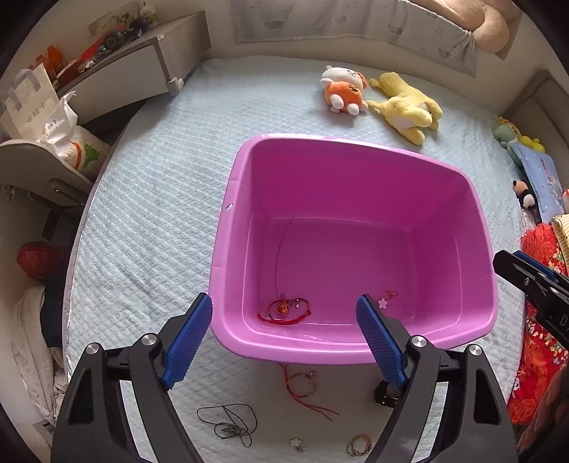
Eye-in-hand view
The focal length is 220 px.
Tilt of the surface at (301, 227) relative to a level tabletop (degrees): 2°
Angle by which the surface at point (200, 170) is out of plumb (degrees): 90°
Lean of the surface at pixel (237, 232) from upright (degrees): 8°
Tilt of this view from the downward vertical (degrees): 22°
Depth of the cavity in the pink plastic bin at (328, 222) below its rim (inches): 7.2 inches
